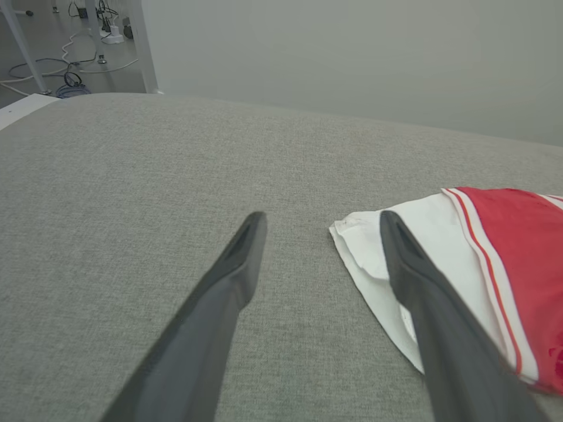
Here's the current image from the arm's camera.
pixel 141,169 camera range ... 265 millimetres
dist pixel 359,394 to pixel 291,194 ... 153 millimetres
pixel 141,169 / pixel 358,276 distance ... 208 millimetres
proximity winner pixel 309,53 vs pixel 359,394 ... pixel 359,394
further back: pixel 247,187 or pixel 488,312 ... pixel 247,187
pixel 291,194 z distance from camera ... 249 millimetres
